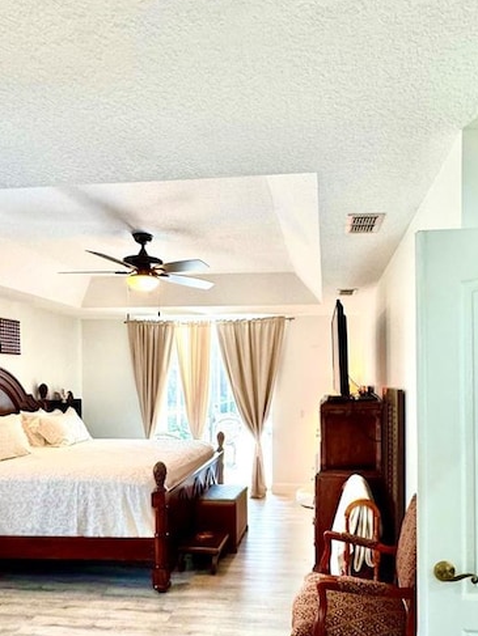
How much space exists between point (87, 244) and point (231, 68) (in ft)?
12.2

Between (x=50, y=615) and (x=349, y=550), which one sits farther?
(x=50, y=615)

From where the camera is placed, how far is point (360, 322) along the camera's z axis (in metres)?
5.99

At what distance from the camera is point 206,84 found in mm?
1516

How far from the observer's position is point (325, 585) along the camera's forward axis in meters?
1.84

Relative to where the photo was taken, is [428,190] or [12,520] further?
[12,520]

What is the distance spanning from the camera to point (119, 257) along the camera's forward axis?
531 cm

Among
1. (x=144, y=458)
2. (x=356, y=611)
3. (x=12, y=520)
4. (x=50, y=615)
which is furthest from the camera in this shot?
(x=144, y=458)

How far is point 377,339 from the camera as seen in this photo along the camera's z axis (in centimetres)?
442

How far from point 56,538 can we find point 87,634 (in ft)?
3.04

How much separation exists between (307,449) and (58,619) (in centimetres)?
389

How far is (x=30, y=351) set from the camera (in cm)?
599

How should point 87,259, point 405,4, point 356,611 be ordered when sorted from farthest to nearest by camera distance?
point 87,259, point 356,611, point 405,4

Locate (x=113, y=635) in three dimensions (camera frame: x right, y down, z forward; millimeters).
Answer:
(-779, 1985, 2744)

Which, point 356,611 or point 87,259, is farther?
point 87,259

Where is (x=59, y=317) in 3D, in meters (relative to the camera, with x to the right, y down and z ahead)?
(-2.37, 0.06, 6.63)

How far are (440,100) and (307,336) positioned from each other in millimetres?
4983

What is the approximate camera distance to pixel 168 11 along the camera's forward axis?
4.08 feet

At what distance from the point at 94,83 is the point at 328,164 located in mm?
893

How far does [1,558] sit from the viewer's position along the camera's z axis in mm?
3673

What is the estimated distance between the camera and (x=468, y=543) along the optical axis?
1.38 m

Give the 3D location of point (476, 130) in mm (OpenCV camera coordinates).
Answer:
(847, -649, 1697)

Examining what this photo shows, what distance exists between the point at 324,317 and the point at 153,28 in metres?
5.32
